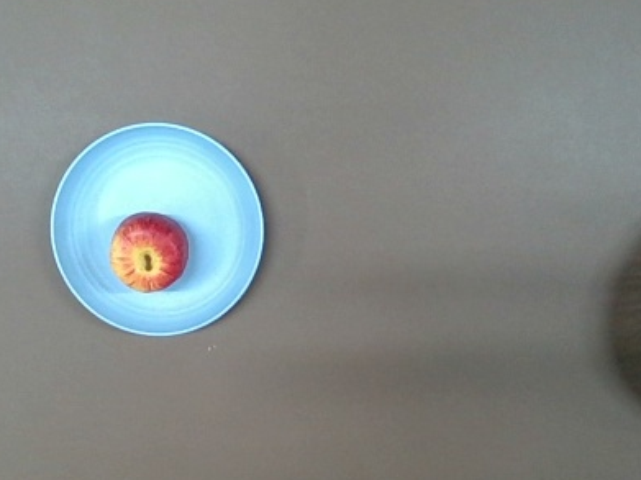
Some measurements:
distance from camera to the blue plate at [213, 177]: 0.601 metres.
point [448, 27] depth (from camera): 0.626 metres.
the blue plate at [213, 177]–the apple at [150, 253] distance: 0.100 metres.
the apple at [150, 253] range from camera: 0.547 metres.
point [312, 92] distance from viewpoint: 0.616 metres.
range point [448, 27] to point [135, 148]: 0.313 metres.
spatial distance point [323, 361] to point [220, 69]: 0.299 metres.
